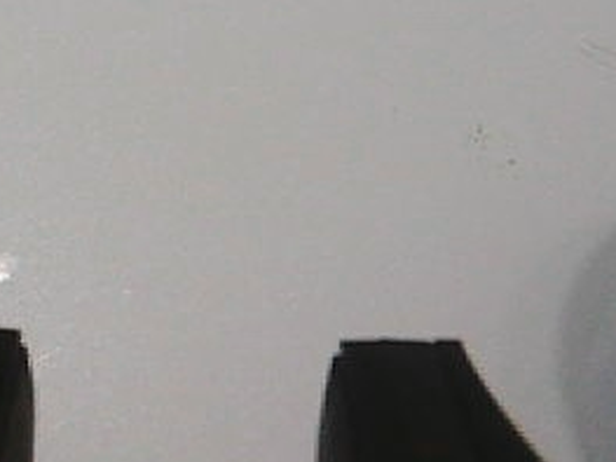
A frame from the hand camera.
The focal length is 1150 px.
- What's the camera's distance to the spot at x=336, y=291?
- 17.5 in from the camera.
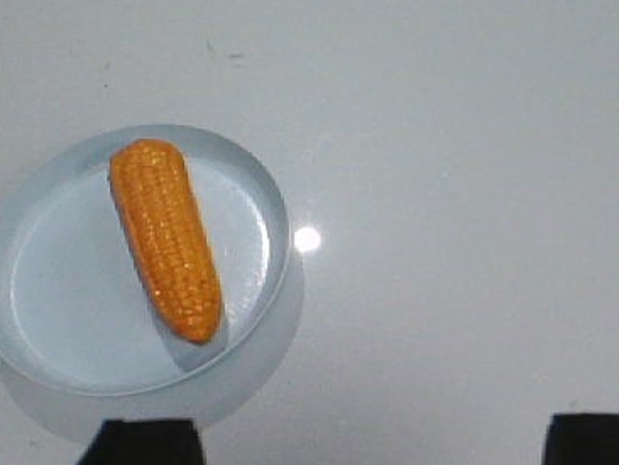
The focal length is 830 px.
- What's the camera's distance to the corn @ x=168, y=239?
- 18.2 in from the camera.
